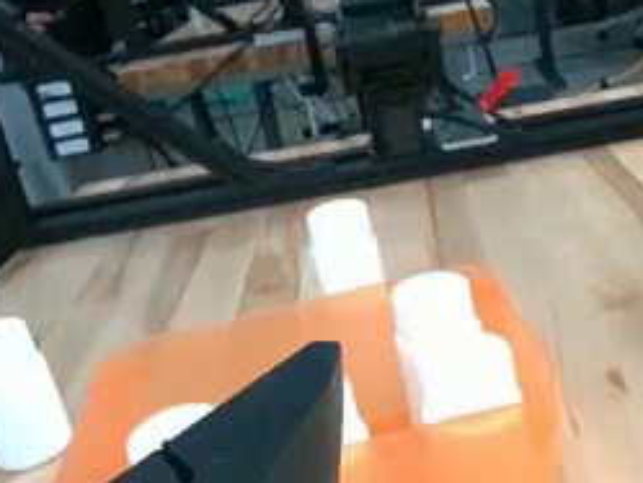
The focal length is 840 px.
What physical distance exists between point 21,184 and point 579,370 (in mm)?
553

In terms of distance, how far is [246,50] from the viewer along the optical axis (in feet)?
5.624

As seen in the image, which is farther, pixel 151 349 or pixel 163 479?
pixel 151 349

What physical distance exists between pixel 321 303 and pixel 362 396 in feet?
0.160

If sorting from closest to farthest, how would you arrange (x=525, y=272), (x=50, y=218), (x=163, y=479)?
(x=163, y=479) → (x=525, y=272) → (x=50, y=218)

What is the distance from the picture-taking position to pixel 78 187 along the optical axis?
2.906 feet

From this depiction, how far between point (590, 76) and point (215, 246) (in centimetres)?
297.2

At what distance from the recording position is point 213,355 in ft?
1.308

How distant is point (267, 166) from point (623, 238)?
349mm

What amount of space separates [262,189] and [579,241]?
0.313 m

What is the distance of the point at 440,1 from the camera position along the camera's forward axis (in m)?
1.719

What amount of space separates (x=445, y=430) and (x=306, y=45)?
148.2 cm

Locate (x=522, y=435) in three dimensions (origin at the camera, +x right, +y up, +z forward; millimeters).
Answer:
(72, -69, 292)

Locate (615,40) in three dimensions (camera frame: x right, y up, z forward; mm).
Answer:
(1283, 878, 3537)

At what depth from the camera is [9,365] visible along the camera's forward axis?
1.450ft

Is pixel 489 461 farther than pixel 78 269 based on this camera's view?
No

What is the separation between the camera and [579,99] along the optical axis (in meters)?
0.822

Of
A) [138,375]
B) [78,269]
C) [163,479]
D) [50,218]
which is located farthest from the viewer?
[50,218]

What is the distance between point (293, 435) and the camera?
3.21 inches

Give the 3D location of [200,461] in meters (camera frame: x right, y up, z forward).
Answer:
(-0.010, -0.019, 0.075)

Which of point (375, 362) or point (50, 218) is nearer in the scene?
point (375, 362)

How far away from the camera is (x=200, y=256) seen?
2.265 feet

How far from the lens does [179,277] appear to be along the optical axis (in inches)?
25.93
